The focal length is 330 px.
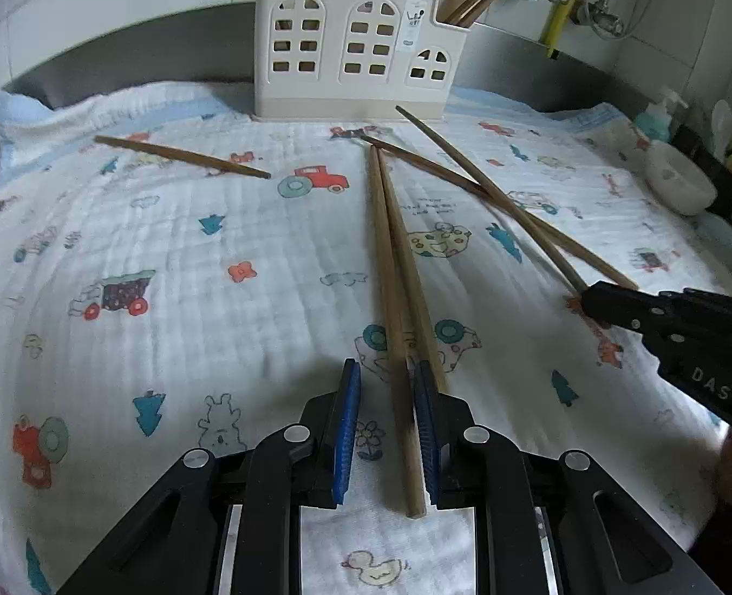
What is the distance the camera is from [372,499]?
0.327 feet

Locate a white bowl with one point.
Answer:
(678, 183)

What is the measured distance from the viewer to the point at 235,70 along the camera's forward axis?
0.951 ft

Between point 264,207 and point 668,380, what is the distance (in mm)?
229

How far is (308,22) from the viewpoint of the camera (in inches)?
7.66

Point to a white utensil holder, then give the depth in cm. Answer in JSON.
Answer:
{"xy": [356, 47], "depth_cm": 22.0}

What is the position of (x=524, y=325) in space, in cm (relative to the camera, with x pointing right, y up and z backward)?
(7.8, -1.4, -15.2)

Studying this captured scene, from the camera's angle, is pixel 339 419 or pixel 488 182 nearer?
pixel 339 419

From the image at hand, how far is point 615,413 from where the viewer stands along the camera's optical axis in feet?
0.406

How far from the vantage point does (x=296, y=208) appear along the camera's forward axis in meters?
0.187

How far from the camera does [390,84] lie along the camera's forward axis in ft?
0.836

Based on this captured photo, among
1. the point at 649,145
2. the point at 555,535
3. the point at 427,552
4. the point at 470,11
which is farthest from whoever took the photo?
the point at 649,145

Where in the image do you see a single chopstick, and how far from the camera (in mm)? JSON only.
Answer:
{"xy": [183, 156], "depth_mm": 211}

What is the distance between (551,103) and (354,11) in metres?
0.407

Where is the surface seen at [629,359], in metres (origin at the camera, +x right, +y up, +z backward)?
(0.149, -0.037, -0.144)

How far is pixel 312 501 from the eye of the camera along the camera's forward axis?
0.066 metres

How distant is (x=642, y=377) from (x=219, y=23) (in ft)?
1.556

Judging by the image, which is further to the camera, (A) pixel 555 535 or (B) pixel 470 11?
(B) pixel 470 11

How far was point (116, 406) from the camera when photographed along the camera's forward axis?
0.341 feet
